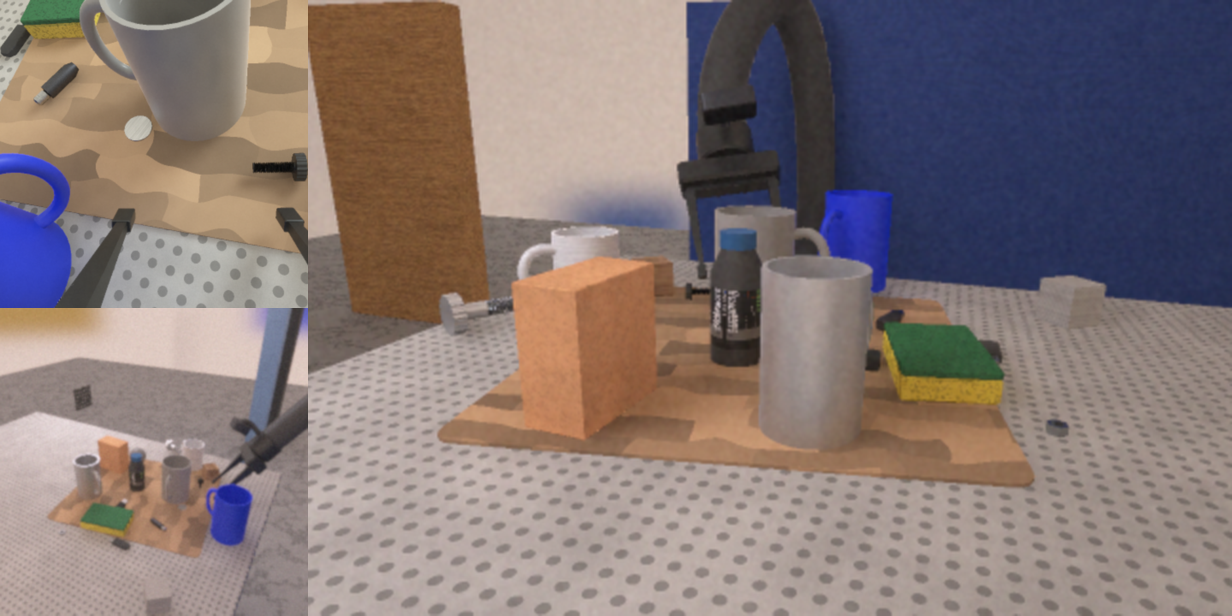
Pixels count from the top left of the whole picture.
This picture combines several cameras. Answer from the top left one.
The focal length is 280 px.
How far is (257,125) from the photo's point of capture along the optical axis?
0.704ft

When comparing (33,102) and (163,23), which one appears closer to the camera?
(163,23)

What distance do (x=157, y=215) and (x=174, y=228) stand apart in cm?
1.6

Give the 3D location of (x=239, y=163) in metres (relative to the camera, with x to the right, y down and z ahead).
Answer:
(0.065, 0.007, 0.206)

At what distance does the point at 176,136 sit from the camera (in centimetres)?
22.6

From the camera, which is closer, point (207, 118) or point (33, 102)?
point (207, 118)

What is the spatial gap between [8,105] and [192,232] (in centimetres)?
22.4

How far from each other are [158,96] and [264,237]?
0.115m

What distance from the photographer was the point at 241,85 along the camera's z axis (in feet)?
0.616

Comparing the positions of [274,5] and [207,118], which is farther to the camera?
[274,5]

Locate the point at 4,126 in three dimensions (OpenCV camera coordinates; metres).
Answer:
(-0.142, -0.026, 0.284)

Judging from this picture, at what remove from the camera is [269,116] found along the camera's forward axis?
8.48 inches

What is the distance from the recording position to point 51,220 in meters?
0.195

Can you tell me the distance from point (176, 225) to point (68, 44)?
229 millimetres

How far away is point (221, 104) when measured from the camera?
0.186 m

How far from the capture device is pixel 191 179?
0.211 metres

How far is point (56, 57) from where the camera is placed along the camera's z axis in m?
0.308
